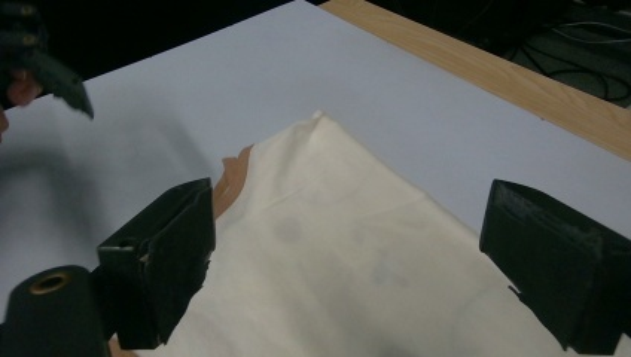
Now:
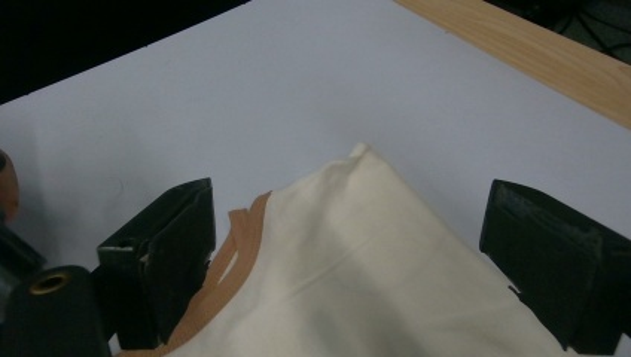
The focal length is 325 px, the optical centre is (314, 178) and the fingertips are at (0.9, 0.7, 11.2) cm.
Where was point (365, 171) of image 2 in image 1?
[321, 129]
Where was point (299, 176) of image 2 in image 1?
[273, 132]
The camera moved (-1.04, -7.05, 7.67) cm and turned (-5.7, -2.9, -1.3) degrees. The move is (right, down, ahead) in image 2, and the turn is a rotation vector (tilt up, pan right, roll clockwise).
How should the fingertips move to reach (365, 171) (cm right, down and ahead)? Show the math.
In image 1: (321, 129)
Lens distortion: small
Without the rotation = (321, 129) rotated by (5.7, 2.9, 1.3) degrees = (339, 96)
Shift in y = 96 - 171 = -75 px
Pixels from centre = 96 - 178 = -82 px
Depth = (focal length * move down - pixels from centre * move ahead) / shift = (325 * (-7.05) - (-82) * 7.67) / (-75) = (-2291.25 - (-628.94)) / (-75) = -1662.31 / (-75) = 22.2 cm
Right of the camera = (x - centre x) * depth / focal length = (365 - 314) * 22.2 / 325 = 3.5 cm
Down from the camera = (y - centre y) * depth / focal length = (171 - 178) * 22.2 / 325 = -0.5 cm
From the fingertips = (right, down, depth) - fingertips = (3.5, -0.5, 22.2) - (0.9, 0.7, 11.2) = (2.6, -1.2, 11.0) cm
If I closed now, would that point be between the fingertips? no
